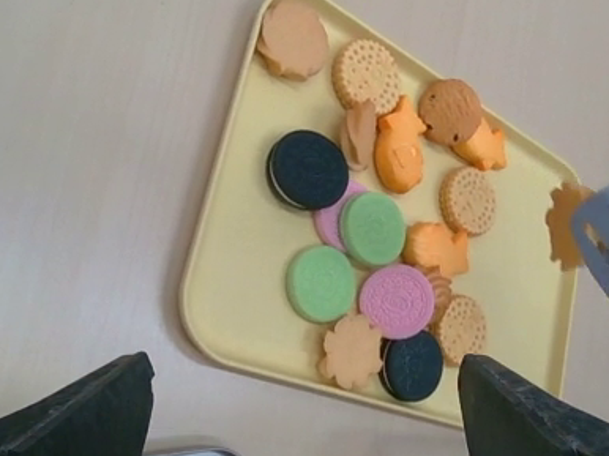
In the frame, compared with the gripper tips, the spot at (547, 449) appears lower.
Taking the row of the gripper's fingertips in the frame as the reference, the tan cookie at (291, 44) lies above it.
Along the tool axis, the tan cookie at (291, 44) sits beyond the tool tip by 245mm.
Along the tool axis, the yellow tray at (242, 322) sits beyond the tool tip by 118mm.
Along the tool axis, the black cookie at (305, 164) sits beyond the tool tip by 193mm.
